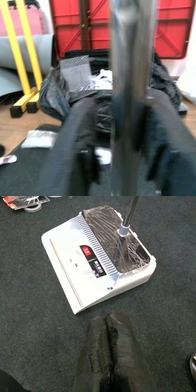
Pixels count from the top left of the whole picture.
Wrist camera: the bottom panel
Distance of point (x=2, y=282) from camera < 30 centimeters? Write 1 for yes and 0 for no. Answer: 0
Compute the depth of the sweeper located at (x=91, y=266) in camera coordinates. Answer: 45.5 centimeters.
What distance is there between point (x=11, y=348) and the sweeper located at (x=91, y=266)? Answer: 27.5 centimeters.
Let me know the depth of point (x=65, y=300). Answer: 41.4 centimeters.
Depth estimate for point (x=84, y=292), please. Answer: 41.5 centimeters.
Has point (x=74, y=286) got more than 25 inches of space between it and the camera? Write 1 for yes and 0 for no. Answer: 0
